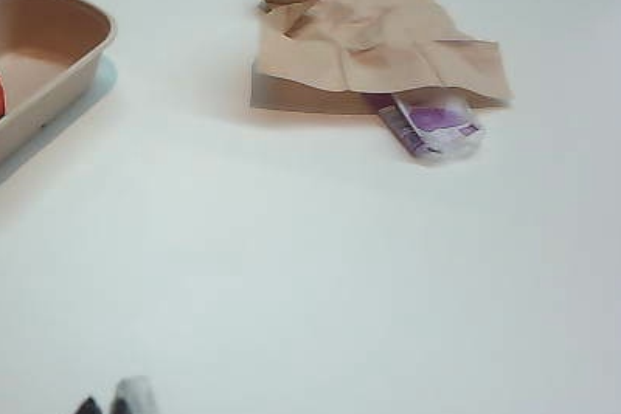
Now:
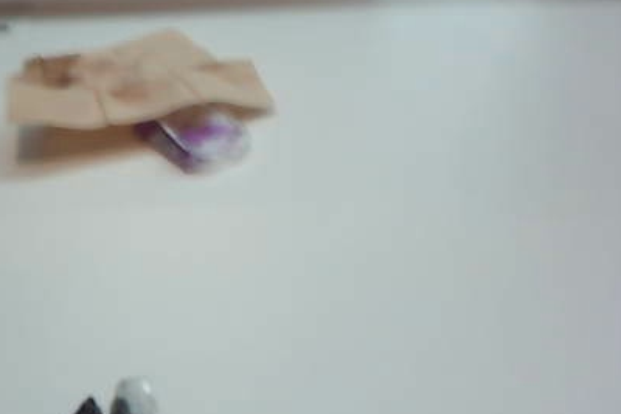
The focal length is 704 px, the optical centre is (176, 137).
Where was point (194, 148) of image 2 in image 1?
[427, 134]
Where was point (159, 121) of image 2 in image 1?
[394, 95]
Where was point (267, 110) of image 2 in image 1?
[504, 103]
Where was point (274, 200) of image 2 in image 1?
[498, 212]
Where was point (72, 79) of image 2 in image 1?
[308, 19]
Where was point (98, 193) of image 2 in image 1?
[327, 158]
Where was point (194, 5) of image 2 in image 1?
out of view
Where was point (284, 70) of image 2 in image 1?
[525, 53]
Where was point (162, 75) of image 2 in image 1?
[405, 44]
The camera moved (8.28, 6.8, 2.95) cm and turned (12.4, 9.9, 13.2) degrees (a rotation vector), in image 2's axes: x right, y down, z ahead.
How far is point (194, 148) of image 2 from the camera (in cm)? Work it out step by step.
In image 1: (427, 134)
Lens distortion: small
Corrected for the turn = (427, 134) rotated by (-12.4, -9.9, -13.2) degrees = (310, 242)
Disparity in x = 310 - 194 = 116 px
Pixels from centre = 310 - 176 = 134 px
Depth = (focal length · move right - pixels from centre · move ahead) / disparity = (704 · 8.28 - 134 · 2.95) / 116 = (5829.12 - 395.3) / 116 = 5433.82 / 116 = 46.8 cm
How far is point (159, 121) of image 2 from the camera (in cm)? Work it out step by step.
In image 1: (394, 95)
Lens distortion: small
Corrected for the turn = (394, 95) rotated by (-12.4, -9.9, -13.2) degrees = (270, 212)
Disparity in x = 270 - 159 = 111 px
Pixels from centre = 270 - 176 = 94 px
Depth = (focal length · move right - pixels from centre · move ahead) / disparity = (704 · 8.28 - 94 · 2.95) / 111 = (5829.12 - 277.3) / 111 = 5551.82 / 111 = 50.0 cm
